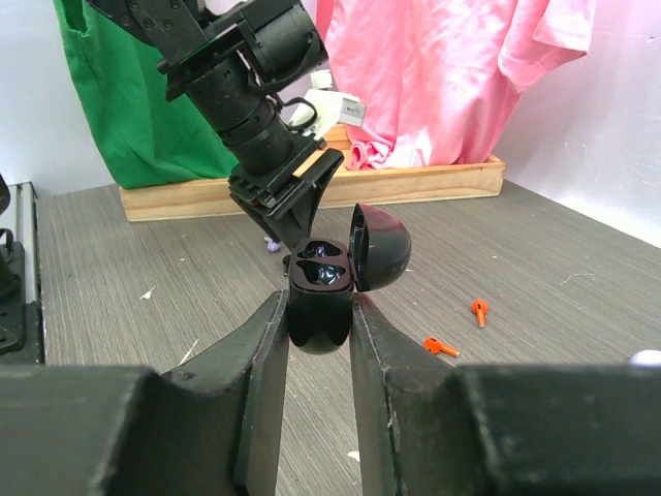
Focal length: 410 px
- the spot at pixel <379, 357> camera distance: 8.5 centimetres
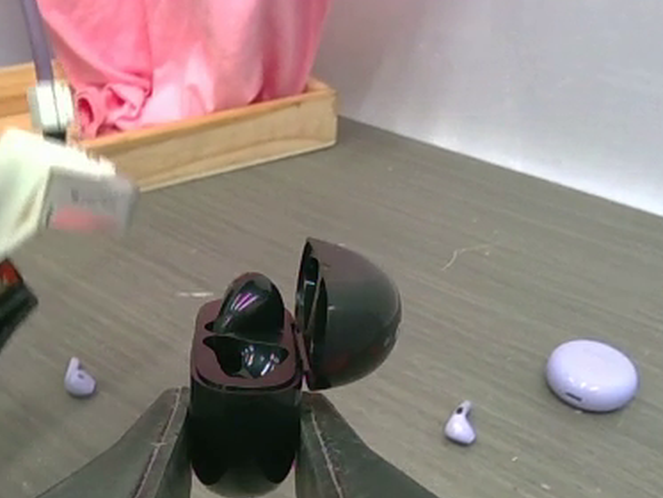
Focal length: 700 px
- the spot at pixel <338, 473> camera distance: 9.4 centimetres
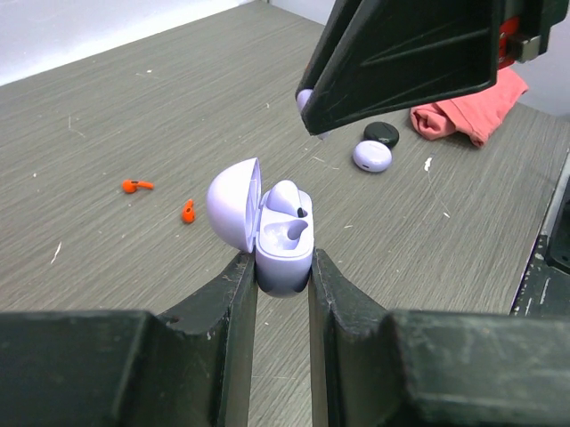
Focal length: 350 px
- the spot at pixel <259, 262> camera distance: 11.8 centimetres
